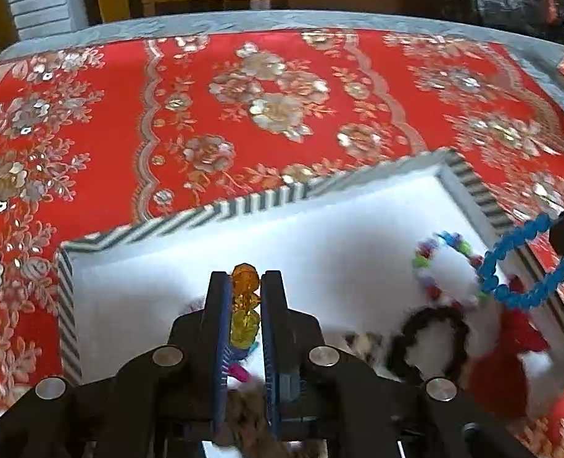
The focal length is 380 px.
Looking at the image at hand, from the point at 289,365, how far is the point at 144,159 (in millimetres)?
283

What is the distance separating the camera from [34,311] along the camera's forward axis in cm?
22.9

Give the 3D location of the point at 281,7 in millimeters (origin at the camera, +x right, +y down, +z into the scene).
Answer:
(7, -538, 815)

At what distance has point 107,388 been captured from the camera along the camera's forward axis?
73 mm

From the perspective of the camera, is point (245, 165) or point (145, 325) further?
point (245, 165)

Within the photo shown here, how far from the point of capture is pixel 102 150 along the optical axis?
32.0 centimetres

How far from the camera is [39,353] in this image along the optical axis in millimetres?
213

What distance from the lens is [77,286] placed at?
0.227 m

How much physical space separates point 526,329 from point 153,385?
0.899 feet

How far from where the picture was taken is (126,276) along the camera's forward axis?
25.1cm

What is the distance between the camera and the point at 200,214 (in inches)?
9.98

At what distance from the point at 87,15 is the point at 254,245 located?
110.1 centimetres

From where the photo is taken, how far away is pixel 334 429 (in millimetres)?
71

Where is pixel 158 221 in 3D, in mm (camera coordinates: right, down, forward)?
(-82, -4, 243)

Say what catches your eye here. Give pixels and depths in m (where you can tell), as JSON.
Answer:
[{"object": "mixed-colour bead bracelet", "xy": [445, 271]}, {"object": "multicoloured bead bracelet", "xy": [245, 302]}, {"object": "red floral cloth", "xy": [248, 104], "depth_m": 0.372}, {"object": "black bracelet", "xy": [430, 345]}]

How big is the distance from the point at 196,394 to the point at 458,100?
46.2 cm

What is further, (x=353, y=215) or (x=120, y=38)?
(x=120, y=38)
